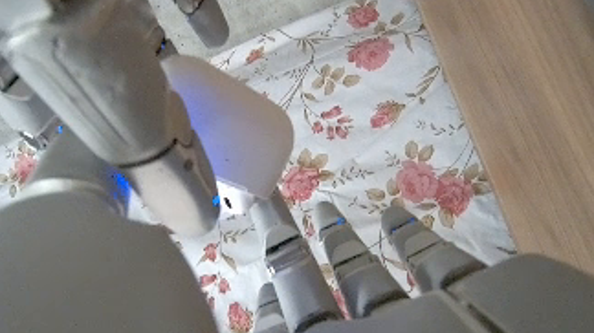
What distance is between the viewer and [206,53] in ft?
2.91

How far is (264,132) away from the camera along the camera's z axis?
0.452 ft

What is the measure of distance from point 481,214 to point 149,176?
0.49 meters

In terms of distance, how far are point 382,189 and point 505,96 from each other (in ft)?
0.63

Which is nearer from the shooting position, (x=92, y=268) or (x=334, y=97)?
(x=92, y=268)

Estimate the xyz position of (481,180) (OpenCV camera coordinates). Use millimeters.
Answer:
(227, 19, 528)

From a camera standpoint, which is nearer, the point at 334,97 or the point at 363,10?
the point at 334,97

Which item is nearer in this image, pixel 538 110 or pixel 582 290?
pixel 582 290

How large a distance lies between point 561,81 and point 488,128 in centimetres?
15.1

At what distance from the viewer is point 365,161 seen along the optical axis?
1.924 feet

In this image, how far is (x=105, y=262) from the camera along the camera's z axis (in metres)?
0.05

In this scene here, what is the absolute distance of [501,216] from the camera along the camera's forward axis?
494 millimetres

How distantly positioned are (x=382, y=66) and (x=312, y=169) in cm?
17.4

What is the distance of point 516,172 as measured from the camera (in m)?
0.41

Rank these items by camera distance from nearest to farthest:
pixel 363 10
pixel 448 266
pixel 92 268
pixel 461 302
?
1. pixel 92 268
2. pixel 461 302
3. pixel 448 266
4. pixel 363 10

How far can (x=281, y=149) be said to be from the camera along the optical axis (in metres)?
0.14

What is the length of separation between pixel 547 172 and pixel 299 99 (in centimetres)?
37.4

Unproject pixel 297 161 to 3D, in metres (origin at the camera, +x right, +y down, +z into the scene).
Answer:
(-0.001, -0.004, 0.617)

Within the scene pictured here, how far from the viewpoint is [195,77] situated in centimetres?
12.3

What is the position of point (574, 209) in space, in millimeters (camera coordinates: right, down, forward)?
(211, 32, 327)

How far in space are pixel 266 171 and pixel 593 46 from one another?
0.24m

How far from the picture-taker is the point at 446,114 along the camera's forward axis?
57.6 cm

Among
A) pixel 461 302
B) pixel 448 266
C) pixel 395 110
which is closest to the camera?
pixel 461 302
